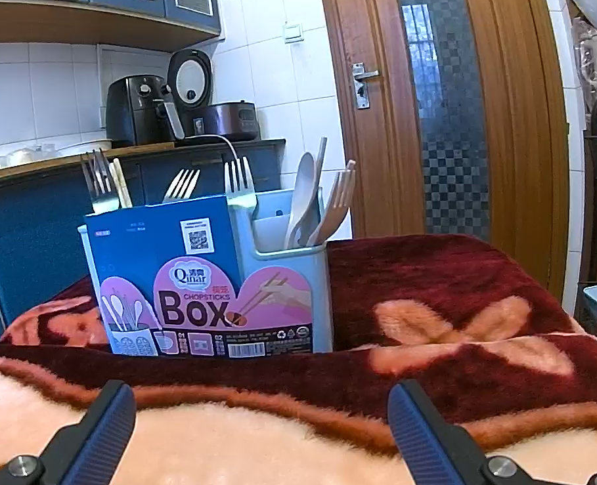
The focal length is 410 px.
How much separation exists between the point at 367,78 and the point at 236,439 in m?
1.47

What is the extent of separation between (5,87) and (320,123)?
1.20 metres

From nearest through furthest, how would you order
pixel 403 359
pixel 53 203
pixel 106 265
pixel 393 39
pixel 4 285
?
1. pixel 403 359
2. pixel 106 265
3. pixel 4 285
4. pixel 53 203
5. pixel 393 39

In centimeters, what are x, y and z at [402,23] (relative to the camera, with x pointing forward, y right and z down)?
(132.3, 40.3, -82.7)

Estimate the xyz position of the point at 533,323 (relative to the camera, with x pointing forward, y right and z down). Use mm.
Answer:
(295, 201, 63)

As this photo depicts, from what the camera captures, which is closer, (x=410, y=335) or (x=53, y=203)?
(x=410, y=335)

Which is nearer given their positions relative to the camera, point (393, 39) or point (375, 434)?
point (375, 434)

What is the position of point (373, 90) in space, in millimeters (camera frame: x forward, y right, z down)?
(1439, 290, -579)

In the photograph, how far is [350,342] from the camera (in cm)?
32.3

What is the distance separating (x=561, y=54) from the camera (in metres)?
1.11

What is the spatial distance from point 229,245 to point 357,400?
0.13m

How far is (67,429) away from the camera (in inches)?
3.06

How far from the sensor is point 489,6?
46.22 inches

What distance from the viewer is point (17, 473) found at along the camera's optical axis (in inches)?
2.27

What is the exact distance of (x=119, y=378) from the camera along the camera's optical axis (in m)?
0.26

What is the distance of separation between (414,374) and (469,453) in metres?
0.17

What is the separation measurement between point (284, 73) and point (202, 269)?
150.9 cm

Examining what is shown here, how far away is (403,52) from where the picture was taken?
4.442 ft

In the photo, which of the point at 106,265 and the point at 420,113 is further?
the point at 420,113

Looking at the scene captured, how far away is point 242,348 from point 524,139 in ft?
4.54

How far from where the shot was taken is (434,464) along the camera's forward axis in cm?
7.9

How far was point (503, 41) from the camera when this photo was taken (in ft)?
3.92

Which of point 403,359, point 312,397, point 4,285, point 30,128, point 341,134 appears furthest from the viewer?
point 341,134
